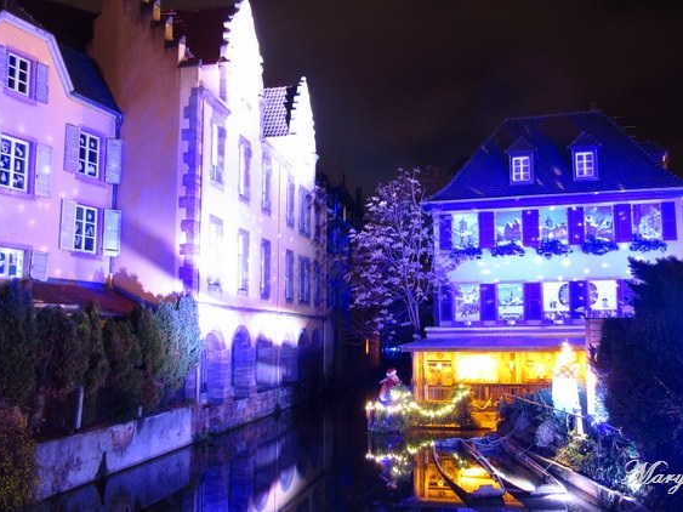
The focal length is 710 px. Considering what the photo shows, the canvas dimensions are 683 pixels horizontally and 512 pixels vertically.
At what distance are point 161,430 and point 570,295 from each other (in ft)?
52.5

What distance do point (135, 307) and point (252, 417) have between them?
25.0ft

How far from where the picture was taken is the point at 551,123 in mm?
30787

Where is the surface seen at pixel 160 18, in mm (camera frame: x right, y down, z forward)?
(-5783, -7607, 23151)

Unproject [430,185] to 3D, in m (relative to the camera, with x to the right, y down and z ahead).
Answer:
(3.99, -3.20, 31.81)

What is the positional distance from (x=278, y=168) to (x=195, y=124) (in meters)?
7.82

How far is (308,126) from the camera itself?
34.1 m

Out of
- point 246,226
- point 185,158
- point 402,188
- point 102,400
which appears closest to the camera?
point 102,400

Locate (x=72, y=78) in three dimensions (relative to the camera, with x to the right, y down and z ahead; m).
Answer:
(-7.82, -5.17, 21.16)

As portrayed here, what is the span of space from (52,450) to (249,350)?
11.5 m

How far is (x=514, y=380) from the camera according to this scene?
25632 mm

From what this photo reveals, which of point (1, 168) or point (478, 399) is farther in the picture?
point (478, 399)

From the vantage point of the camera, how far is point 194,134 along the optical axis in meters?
21.3

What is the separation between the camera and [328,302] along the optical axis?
35.8 metres

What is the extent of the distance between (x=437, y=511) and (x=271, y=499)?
3.34 meters

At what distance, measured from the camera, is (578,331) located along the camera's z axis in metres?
25.8

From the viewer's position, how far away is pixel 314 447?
19715 millimetres

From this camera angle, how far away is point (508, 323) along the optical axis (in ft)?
88.4

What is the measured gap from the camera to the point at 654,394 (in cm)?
1119

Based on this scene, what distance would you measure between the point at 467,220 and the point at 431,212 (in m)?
1.59

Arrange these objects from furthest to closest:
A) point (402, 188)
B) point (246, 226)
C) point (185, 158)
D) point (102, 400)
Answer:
1. point (402, 188)
2. point (246, 226)
3. point (185, 158)
4. point (102, 400)

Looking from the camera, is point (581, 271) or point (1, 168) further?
point (581, 271)

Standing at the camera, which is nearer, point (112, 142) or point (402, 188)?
point (112, 142)
